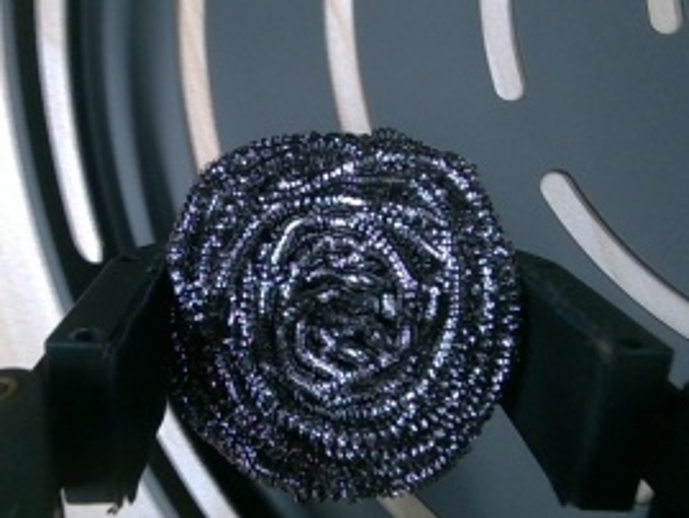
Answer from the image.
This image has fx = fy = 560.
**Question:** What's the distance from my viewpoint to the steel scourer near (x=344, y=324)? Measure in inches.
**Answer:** 2.6 in

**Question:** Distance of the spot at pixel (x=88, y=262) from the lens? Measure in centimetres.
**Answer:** 14.6 cm

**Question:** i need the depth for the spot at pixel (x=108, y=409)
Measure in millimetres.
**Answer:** 62 mm

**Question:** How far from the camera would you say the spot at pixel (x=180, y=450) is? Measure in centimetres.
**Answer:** 14.6 cm

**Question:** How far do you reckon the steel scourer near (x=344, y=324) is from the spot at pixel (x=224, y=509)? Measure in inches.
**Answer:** 4.1 in

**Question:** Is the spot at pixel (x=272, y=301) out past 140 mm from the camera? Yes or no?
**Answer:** no

